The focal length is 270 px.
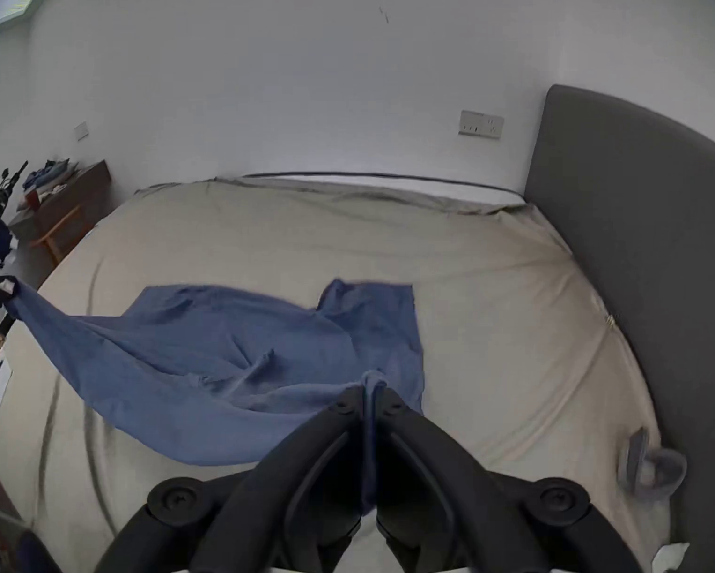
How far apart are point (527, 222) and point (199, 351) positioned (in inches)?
39.15

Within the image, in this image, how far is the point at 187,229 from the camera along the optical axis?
0.765 meters

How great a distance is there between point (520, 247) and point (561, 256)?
145mm

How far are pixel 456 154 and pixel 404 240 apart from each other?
1.806 feet

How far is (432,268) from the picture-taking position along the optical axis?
59.6 cm

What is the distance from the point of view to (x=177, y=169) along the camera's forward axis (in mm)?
1071

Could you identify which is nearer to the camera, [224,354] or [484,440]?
[484,440]

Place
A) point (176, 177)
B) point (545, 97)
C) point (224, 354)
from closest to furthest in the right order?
point (224, 354) < point (545, 97) < point (176, 177)

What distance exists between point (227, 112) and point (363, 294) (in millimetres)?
988

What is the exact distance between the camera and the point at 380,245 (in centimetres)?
66.4

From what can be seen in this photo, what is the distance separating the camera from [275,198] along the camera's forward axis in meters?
0.887

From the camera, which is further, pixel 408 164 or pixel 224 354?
pixel 408 164

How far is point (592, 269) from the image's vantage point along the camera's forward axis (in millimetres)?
550

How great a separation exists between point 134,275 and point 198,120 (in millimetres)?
763

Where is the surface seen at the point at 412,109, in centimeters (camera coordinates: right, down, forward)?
(19.7, -65.4, 83.1)

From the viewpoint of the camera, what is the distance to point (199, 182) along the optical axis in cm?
109.5

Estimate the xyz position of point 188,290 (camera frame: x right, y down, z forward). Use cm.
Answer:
(-38.8, 0.9, 53.4)

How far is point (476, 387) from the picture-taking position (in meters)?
0.386

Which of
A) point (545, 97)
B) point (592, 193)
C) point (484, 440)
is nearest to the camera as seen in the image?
point (484, 440)

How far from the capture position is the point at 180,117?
0.878 m

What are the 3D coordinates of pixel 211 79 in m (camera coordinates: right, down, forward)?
(-0.608, -0.839, 0.766)

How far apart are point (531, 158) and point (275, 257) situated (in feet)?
3.477
